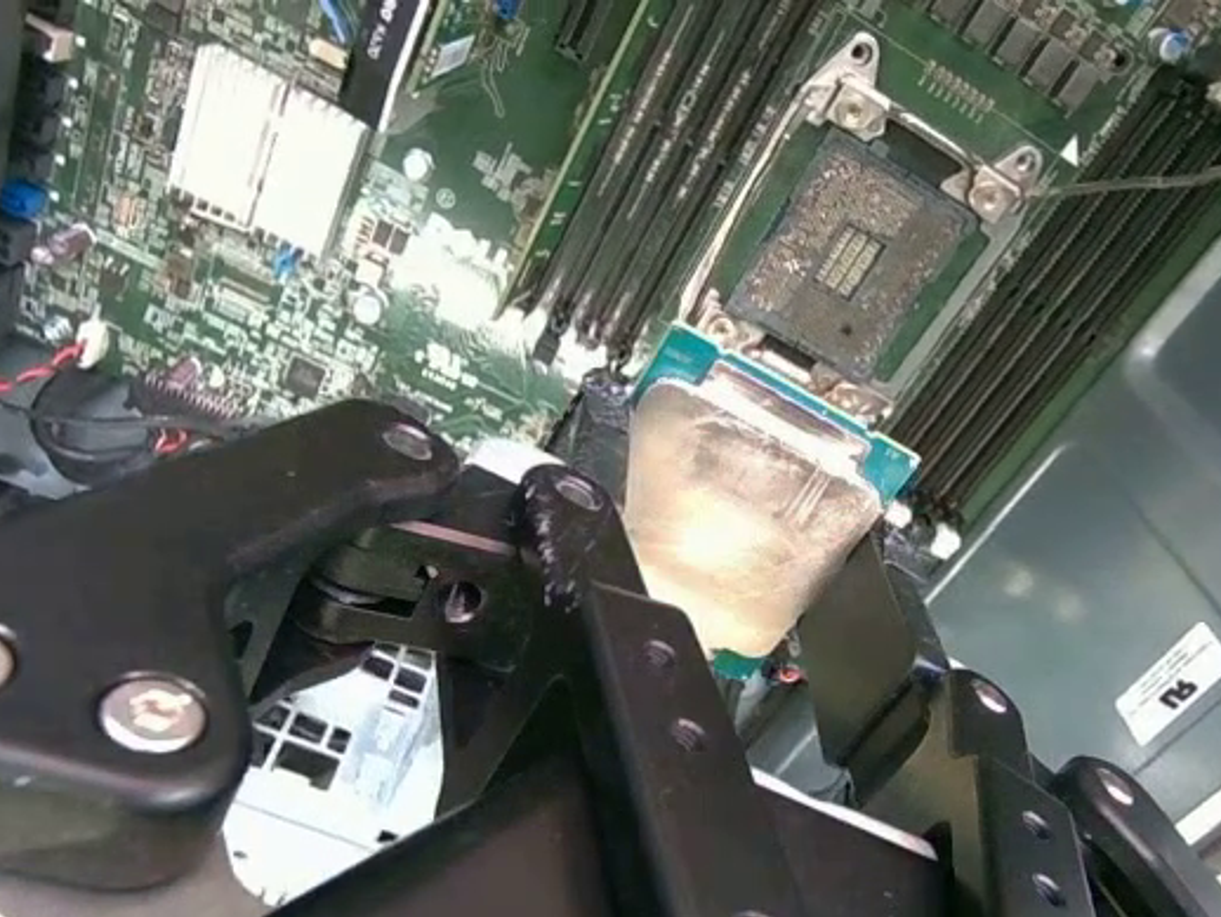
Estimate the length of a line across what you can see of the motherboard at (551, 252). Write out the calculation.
Actual size ≈ 34.4 cm
Edge pixels: (34, 252), (1198, 252)
Size in the image = 1198 - 34 = 1164 px
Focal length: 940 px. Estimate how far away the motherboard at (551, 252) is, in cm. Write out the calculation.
Depth = focal length * actual size / size in the image = 940 * 34.4 / 1164 = 27.8 cm
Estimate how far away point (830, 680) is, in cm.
14.2
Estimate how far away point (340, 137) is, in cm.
25.0
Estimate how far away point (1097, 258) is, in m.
0.273
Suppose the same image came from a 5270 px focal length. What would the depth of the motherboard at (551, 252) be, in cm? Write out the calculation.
Depth = focal length * actual size / size in the image = 5270 * 34.4 / 1164 = 155.7 cm
